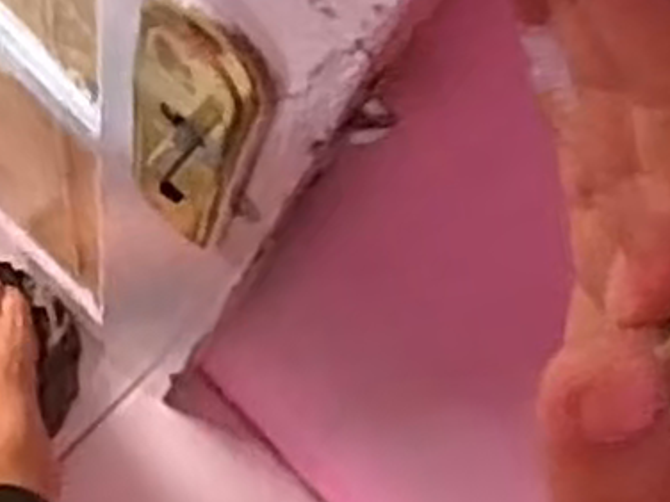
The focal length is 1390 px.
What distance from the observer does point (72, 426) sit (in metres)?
1.352

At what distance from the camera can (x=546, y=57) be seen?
28.7 cm

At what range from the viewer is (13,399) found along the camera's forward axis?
1.271 meters

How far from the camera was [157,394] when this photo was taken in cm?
137.0

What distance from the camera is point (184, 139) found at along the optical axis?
44.9 centimetres

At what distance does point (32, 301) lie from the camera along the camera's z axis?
136.3 cm

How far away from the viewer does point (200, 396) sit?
54.03 inches

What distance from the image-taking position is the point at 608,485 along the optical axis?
0.753 feet

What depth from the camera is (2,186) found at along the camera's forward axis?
4.384 feet
